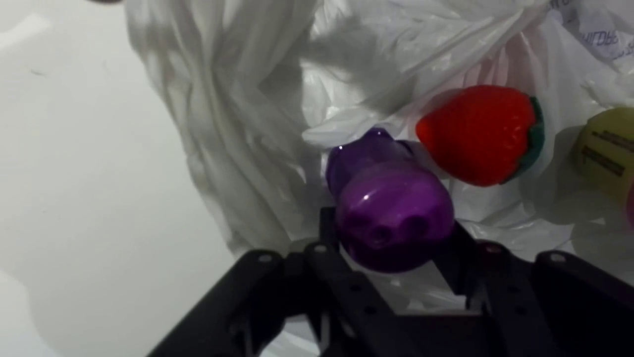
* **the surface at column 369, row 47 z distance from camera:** 16.0 cm
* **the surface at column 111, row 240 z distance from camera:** 22.1 cm
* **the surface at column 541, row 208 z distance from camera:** 18.9 cm
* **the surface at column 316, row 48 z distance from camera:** 16.3 cm
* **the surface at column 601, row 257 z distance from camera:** 19.5 cm
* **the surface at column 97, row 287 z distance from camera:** 24.0 cm
